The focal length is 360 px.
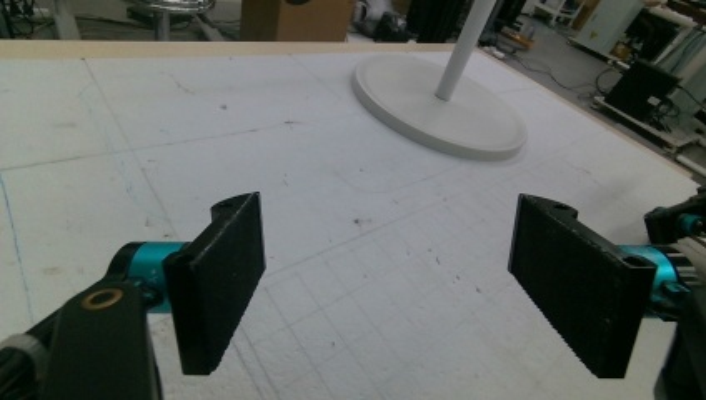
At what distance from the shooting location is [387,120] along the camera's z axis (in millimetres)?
354

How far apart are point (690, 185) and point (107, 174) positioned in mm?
631

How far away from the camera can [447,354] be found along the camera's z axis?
0.632 ft

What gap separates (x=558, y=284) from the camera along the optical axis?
0.269 ft

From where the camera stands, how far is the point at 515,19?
3.396 metres

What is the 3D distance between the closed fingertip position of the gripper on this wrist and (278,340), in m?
0.096

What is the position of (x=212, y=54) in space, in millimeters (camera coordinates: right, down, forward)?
(-144, -149, 368)

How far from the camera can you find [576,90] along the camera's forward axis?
276.8cm

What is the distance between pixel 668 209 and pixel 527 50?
352.5 cm

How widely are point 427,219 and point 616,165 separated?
32.6cm

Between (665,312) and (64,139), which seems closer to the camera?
(665,312)

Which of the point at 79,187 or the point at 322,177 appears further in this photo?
the point at 322,177

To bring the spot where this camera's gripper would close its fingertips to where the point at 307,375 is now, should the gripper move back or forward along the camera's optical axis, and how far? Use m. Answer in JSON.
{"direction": "forward", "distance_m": 0.051}

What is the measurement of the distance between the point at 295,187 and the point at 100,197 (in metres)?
0.115

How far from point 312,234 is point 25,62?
0.263 m

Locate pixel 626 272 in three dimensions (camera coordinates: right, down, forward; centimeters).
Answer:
(4.8, 1.3, 6.3)

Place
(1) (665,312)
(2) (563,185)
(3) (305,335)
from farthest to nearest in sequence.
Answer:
1. (2) (563,185)
2. (3) (305,335)
3. (1) (665,312)

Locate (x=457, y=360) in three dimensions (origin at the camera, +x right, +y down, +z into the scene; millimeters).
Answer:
(55, 85, 191)

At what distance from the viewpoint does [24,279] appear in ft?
0.532

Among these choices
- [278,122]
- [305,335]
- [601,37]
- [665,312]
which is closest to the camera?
[665,312]

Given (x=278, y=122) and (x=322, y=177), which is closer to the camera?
(x=322, y=177)

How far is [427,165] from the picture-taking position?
12.74 inches

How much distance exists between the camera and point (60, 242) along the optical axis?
7.06 inches

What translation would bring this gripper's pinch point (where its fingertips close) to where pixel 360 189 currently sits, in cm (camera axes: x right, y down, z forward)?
(-0.4, -1.6, 16.0)

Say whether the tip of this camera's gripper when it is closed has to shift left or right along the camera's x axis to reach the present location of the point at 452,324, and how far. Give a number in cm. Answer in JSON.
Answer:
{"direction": "right", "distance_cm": 4.7}

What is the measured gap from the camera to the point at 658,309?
6.8 cm
